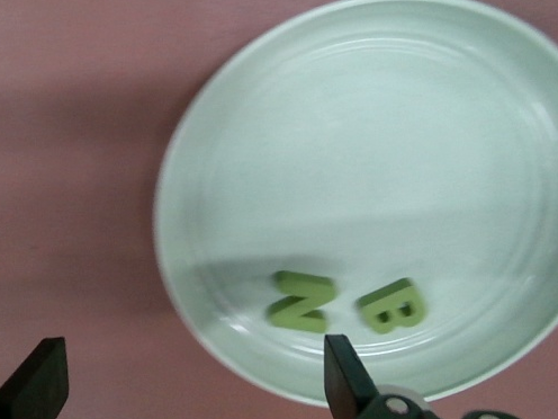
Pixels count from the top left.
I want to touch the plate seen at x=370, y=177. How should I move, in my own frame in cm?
Travel 8.1 cm right, 5.8 cm up and 5.0 cm forward.
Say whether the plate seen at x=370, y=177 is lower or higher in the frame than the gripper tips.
The plate seen at x=370, y=177 is higher in the frame.
